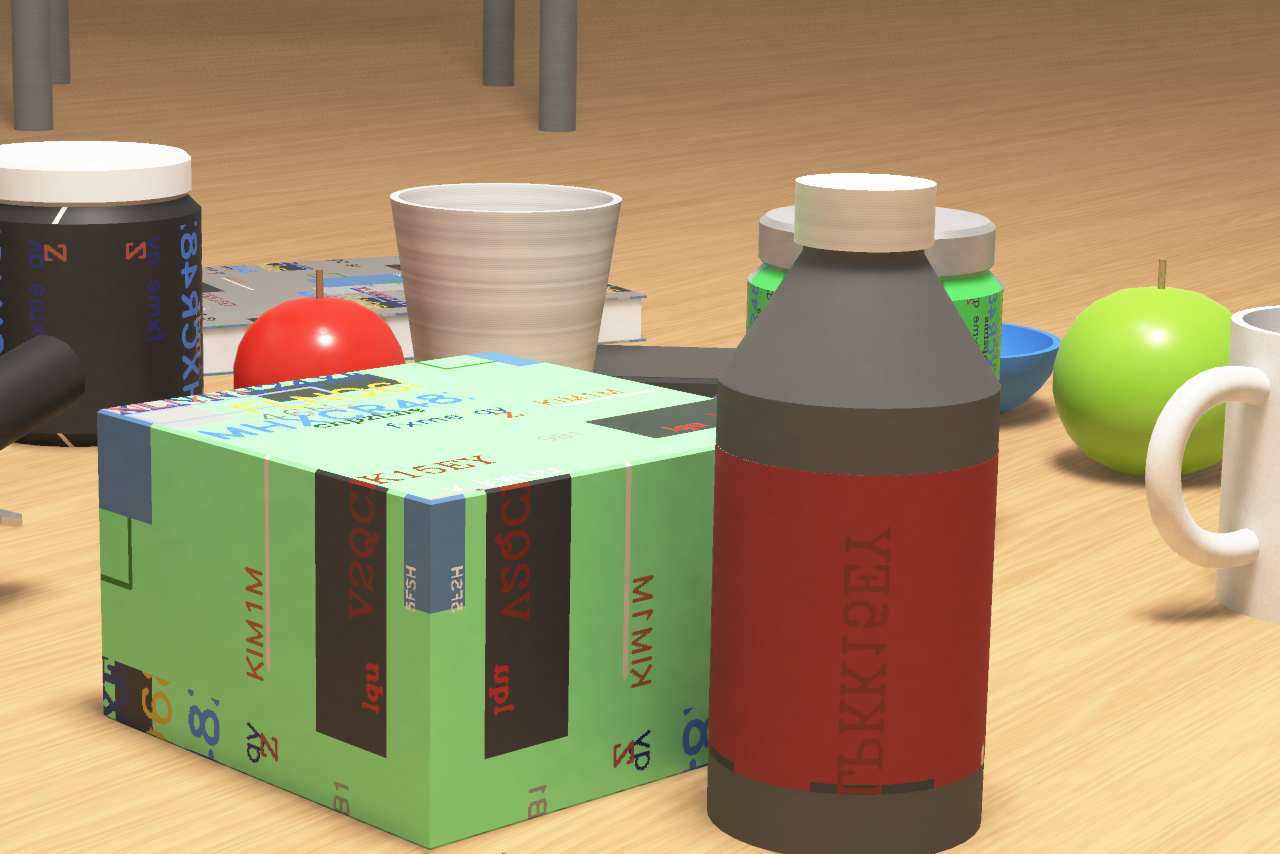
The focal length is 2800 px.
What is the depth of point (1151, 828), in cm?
62.0
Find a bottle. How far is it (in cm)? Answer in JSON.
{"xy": [853, 542], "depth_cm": 58.2}
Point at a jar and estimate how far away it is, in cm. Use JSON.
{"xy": [103, 271], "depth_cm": 96.6}
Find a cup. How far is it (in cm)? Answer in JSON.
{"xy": [506, 269], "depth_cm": 98.4}
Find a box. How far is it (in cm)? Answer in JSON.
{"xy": [416, 586], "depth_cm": 58.8}
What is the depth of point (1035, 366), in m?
1.032
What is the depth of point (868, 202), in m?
0.583
